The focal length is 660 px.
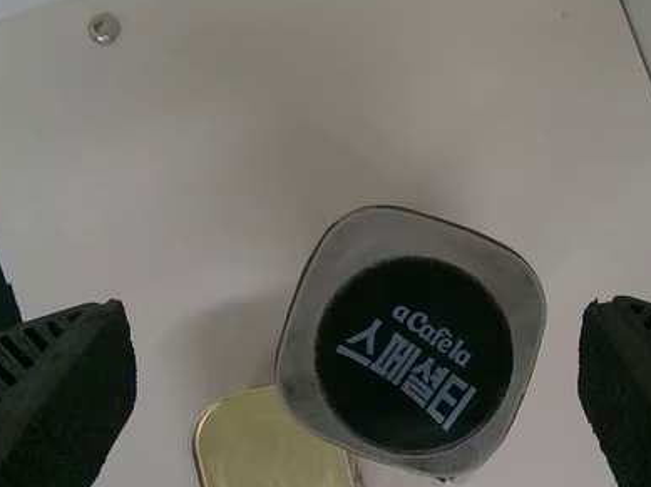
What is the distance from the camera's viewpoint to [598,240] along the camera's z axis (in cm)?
27.9

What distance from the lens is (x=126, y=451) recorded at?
296mm

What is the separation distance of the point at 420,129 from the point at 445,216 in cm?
4.0

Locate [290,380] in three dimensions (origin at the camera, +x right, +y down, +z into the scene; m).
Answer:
(-0.008, 0.034, 0.166)

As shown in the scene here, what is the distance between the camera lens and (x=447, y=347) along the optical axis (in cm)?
12.2

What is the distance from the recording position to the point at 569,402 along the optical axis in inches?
10.79

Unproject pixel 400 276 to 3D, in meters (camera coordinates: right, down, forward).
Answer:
(0.015, 0.006, 0.125)

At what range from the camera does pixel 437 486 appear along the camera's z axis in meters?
0.278

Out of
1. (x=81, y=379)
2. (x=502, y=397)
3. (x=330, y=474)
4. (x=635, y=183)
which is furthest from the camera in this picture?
(x=635, y=183)

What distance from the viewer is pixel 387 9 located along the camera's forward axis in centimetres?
29.9

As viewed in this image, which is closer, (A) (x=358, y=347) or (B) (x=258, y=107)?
(A) (x=358, y=347)

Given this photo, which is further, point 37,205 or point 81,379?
point 37,205

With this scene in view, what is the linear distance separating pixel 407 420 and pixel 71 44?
26.3 cm

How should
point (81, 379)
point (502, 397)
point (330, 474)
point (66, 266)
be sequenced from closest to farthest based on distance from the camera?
point (81, 379)
point (502, 397)
point (330, 474)
point (66, 266)

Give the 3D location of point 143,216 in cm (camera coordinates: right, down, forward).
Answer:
(-8.0, -1.2, 30.5)

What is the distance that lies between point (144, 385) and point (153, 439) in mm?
24

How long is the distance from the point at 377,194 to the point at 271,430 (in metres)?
0.112

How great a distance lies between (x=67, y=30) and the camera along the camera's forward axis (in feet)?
1.037

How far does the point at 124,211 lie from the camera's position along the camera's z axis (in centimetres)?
30.6

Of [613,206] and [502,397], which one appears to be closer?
[502,397]

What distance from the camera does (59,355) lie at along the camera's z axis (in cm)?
9.9

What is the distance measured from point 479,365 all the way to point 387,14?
0.218m

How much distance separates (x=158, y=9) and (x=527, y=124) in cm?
17.5
